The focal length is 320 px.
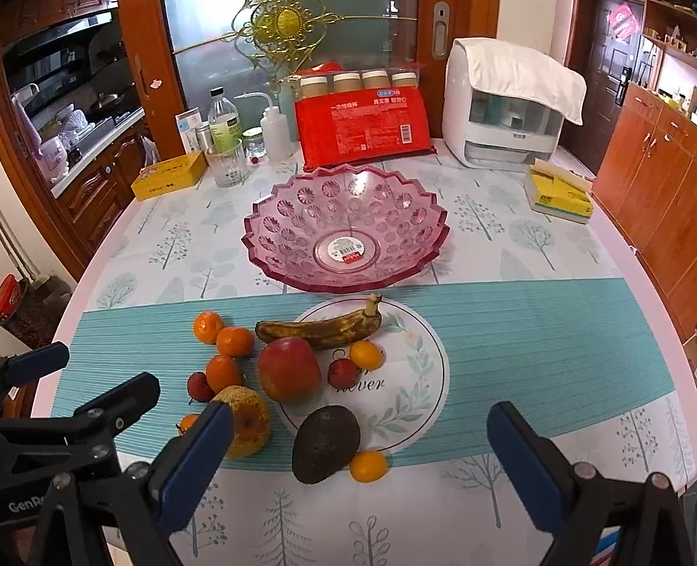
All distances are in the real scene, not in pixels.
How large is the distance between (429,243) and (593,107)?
9.502 ft

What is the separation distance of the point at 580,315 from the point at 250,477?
48.3 cm

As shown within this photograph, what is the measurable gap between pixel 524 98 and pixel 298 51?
0.52 m

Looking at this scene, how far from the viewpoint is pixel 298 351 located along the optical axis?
0.963ft

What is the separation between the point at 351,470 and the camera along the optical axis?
0.830 ft

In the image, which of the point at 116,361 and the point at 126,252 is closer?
the point at 116,361

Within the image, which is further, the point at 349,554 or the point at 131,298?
the point at 131,298

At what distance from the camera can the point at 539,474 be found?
0.209 feet

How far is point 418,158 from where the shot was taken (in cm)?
66.1

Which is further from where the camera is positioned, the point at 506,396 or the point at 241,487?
the point at 506,396

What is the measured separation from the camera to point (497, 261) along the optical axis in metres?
0.44

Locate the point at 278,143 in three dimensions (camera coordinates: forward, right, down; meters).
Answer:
(0.660, -0.161, -0.324)

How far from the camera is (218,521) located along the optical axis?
23.0 cm

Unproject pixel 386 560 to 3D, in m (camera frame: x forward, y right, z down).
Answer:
(0.203, 0.033, 0.255)

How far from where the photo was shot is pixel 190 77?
614 millimetres

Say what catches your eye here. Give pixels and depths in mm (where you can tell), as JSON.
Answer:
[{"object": "avocado", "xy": [326, 443], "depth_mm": 247}, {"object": "yellow box", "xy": [170, 176], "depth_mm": 628}, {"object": "small orange fruit", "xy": [369, 466], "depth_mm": 247}, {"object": "glass", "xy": [227, 163]}, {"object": "red package", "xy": [365, 125], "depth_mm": 586}, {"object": "white appliance", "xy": [506, 104], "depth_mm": 509}]

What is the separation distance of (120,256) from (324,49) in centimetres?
64.9

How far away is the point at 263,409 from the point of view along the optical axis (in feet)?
0.91
